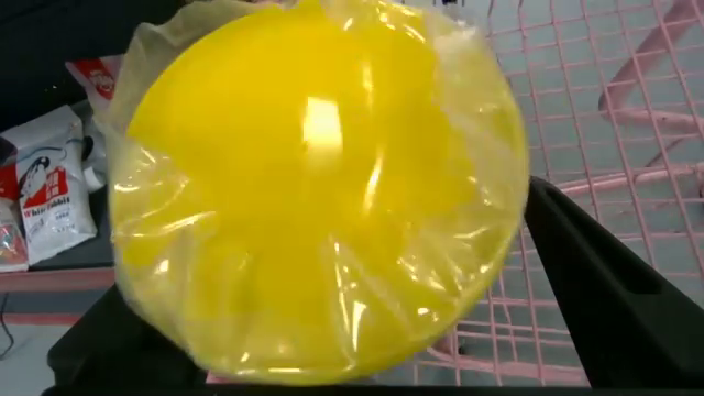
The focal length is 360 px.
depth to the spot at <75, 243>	52 cm
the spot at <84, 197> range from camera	53 cm
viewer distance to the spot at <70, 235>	52 cm
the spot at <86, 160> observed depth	54 cm
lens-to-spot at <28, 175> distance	55 cm
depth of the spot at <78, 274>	53 cm
